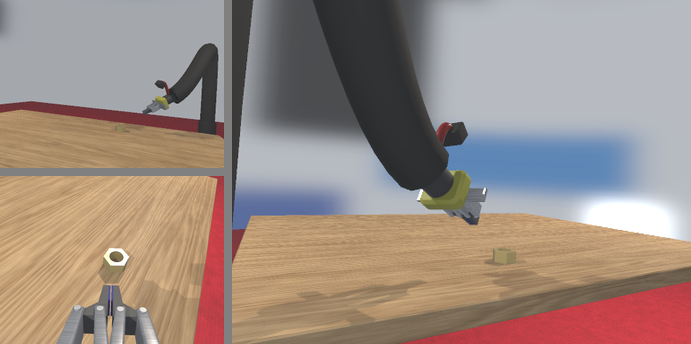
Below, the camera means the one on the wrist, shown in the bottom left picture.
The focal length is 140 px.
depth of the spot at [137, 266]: 25.1 centimeters
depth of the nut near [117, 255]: 25.0 centimeters
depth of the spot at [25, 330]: 17.0 centimeters
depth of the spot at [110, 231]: 30.5 centimeters
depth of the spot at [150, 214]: 36.6 centimeters
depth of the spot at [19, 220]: 29.8 centimeters
